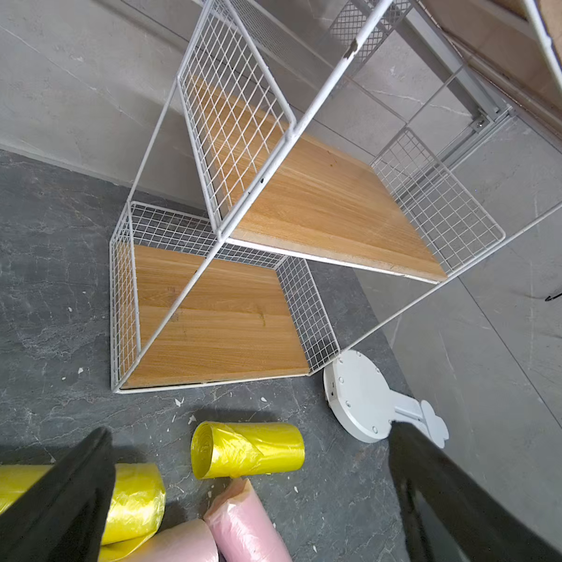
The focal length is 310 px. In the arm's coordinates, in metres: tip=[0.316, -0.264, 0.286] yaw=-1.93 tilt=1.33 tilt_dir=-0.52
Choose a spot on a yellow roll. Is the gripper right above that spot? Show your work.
Yellow roll: pixel (247, 449)
Going straight down, the gripper lands at: (67, 558)
Gap right in the image: about 0.133 m
Gap up in the image: about 0.084 m
Image right, in the arm's axes = (cos(yaw), sin(yaw)) = (cos(-1.93), sin(-1.93)) = (-0.352, -0.936)
Image up, in the arm's axes = (-sin(yaw), cos(yaw)) = (0.936, -0.352)
Move = gap right * image right + gap up * image up = 0.133 * (-0.352, -0.936) + 0.084 * (0.936, -0.352) = (0.032, -0.154) m
Target = tip + move = (0.316, -0.264) + (0.032, -0.154) = (0.348, -0.418) m
Distance to move = sqrt(0.032^2 + (-0.154)^2) = 0.157 m
Lined up (within 0.02 m)? 0.157 >= 0.02, so no
